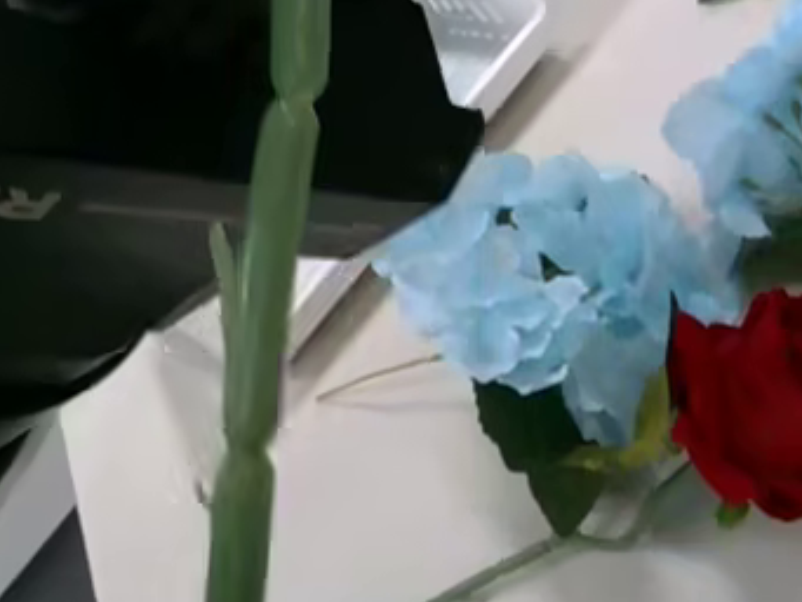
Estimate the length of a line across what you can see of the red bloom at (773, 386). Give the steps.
Physical size ≈ 7.5 cm
Opposite edges: (773, 292), (773, 516)
Size in the image = 516 - 292 = 224 px
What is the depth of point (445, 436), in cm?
49.4
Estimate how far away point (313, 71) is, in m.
0.09
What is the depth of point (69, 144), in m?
0.10
